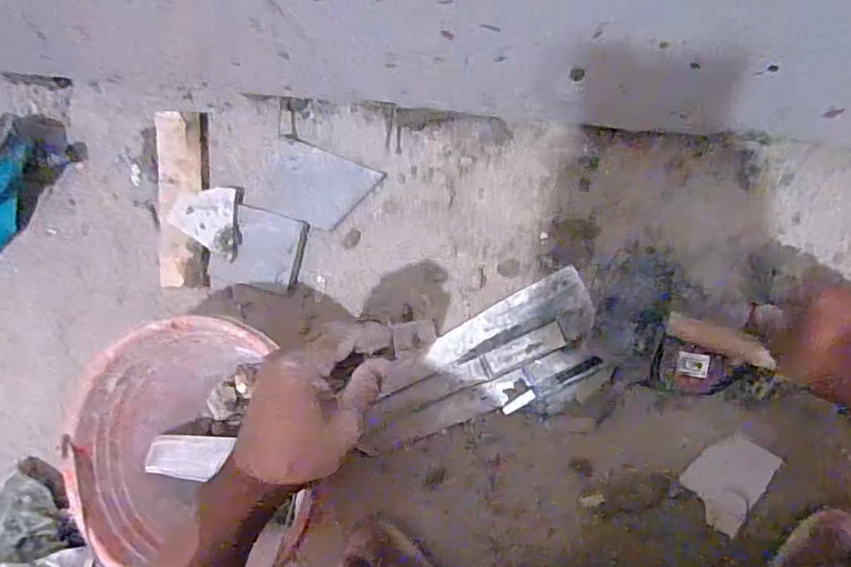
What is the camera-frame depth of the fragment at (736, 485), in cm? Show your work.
Opposite edges: (760, 445), (706, 523)
Physical span parallel to the image plane ≈ 9.8 cm
Span in pixels = √((760 − 706)² + (523 − 445)²) = 95 px
Focal length ≈ 580 px
Distance from the camera = focal length × physical span / span in pixels = 580 × 9.8 / 95 = 59.8 cm
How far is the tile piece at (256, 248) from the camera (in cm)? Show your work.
Opposite edges: (211, 255), (303, 255)
Physical span parallel to the image plane ≈ 10.1 cm
Span in pixels = 303 − 211 = 92 px
Distance from the camera = focal length × physical span / span in pixels = 580 × 10.1 / 92 = 63.7 cm
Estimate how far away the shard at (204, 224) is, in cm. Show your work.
Opposite edges: (225, 187), (225, 260)
Physical span parallel to the image plane ≈ 8.0 cm
Span in pixels = 260 − 187 = 73 px
Distance from the camera = focal length × physical span / span in pixels = 580 × 8.0 / 73 = 63.6 cm
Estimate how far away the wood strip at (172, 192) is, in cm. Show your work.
Opposite edges: (179, 111), (183, 289)
Physical span parallel to the image plane ≈ 19.6 cm
Span in pixels = √((183 − 179)² + (289 − 111)²) = 178 px
Distance from the camera = focal length × physical span / span in pixels = 580 × 19.6 / 178 = 63.9 cm
